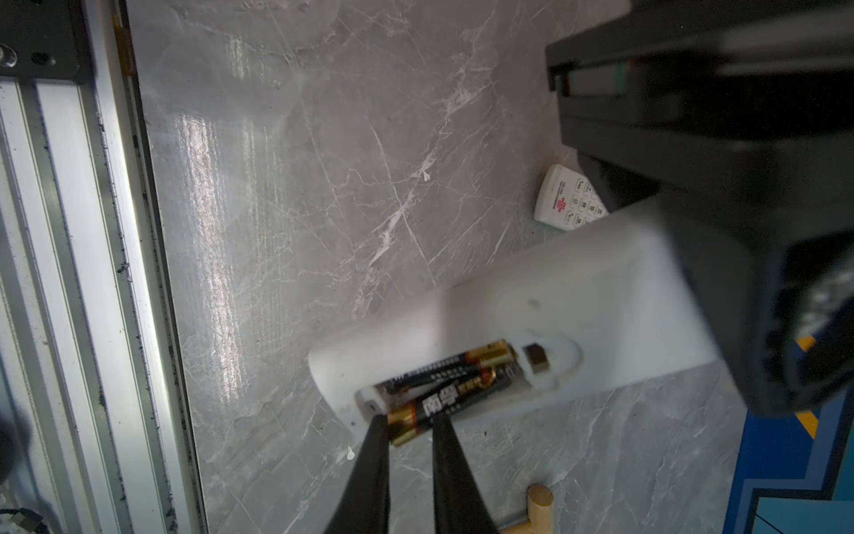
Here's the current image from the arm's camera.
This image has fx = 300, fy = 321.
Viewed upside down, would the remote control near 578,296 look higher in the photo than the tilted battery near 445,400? No
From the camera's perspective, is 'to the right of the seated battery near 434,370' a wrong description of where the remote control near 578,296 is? No
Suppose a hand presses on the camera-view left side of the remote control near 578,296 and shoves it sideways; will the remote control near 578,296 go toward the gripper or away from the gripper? Away from the gripper
